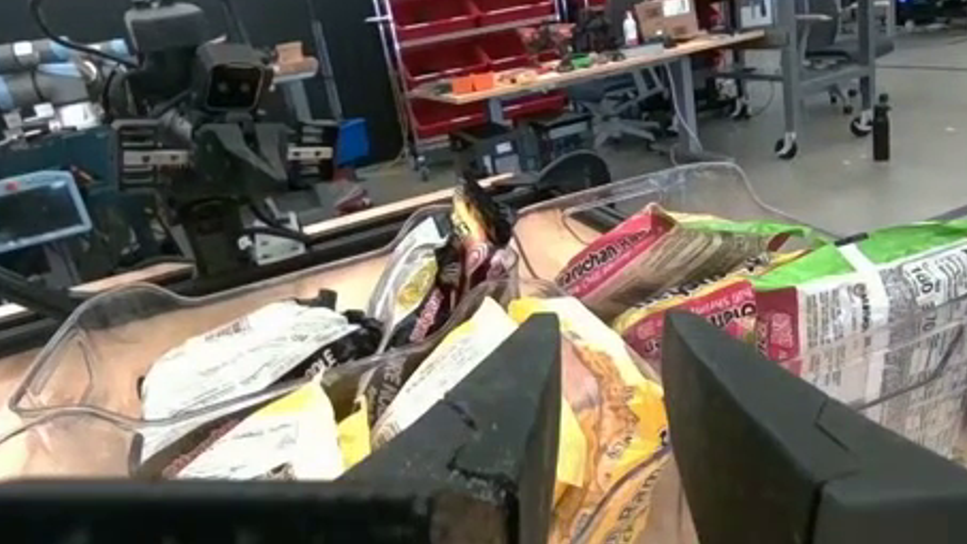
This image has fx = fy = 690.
Q: Where does the yellow Maruchan noodle packet located at [611, 440] sit relative to the end effector, in its frame, along all three axes, in centimetres?
A: right: 1.3, then down: 9.7, then forward: 9.7
